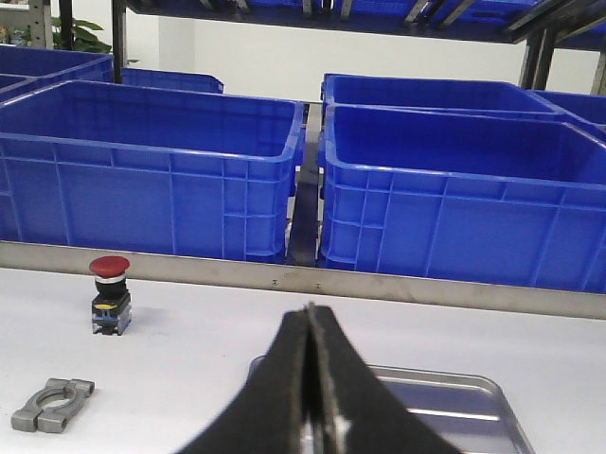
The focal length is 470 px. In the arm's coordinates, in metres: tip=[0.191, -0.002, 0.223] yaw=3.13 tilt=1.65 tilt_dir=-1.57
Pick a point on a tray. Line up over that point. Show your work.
Tray: pixel (454, 403)
Where the gripper would land: below the image
Error right in the image ~ 0.142 m
Error up in the image ~ 0.260 m
Image right, in the arm's axes = (cos(yaw), sin(yaw)) = (cos(3.13), sin(3.13)) = (-1.000, 0.012)
Image up, in the arm's axes = (-sin(yaw), cos(yaw)) = (-0.012, -1.000)
Move = error right * image right + error up * image up = 0.142 * (-1.000, 0.012) + 0.260 * (-0.012, -1.000) = (-0.145, -0.258) m
New position = tip + move = (0.191, -0.002) + (-0.145, -0.258) = (0.046, -0.260) m
Distance to move = sqrt((-0.145)**2 + (-0.258)**2) = 0.296 m
Lined up already (within 0.02 m)? 0.296 >= 0.02, so no
